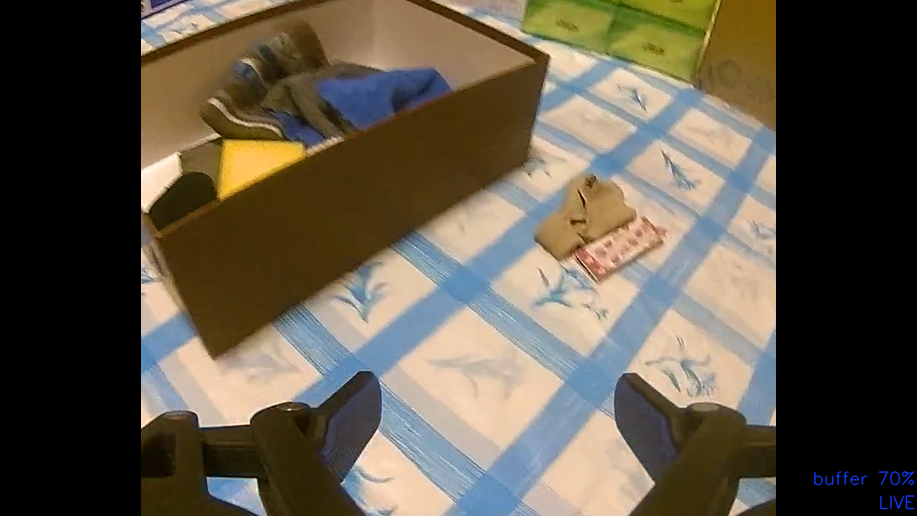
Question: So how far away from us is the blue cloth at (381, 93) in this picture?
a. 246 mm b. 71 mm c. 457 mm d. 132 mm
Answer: c

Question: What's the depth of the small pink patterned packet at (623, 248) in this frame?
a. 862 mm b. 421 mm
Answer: b

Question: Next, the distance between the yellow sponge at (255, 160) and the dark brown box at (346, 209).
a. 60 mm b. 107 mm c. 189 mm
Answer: b

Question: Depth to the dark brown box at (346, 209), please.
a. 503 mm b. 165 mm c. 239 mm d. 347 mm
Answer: d

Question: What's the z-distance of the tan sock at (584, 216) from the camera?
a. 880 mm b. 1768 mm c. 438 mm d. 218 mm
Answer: c

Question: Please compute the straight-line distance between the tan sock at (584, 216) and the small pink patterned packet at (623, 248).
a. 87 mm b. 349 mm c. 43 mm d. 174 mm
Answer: c

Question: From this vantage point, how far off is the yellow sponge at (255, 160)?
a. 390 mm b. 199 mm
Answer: a

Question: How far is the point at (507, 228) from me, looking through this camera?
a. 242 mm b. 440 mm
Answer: b

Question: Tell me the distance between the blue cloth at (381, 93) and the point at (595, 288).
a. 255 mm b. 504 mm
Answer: a

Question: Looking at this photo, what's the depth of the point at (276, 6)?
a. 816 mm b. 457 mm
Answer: b

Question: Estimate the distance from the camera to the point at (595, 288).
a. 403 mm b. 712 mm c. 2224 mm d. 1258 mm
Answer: a

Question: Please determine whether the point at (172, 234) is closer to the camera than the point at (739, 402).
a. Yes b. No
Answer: a

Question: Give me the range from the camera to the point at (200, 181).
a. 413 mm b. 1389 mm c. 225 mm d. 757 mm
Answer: a

